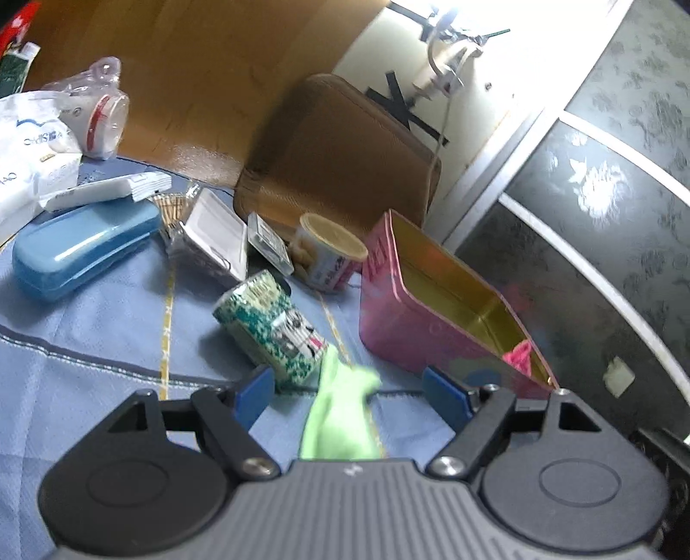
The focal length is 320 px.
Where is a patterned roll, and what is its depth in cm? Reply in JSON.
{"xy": [272, 321], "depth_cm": 20.7}
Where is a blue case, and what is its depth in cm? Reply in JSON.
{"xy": [82, 248], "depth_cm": 14.3}
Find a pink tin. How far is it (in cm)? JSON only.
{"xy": [414, 328], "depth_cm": 29.6}
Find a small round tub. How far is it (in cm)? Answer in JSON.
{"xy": [330, 256], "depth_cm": 32.2}
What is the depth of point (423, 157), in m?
0.570
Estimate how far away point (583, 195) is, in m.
0.516
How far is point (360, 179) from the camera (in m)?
0.538
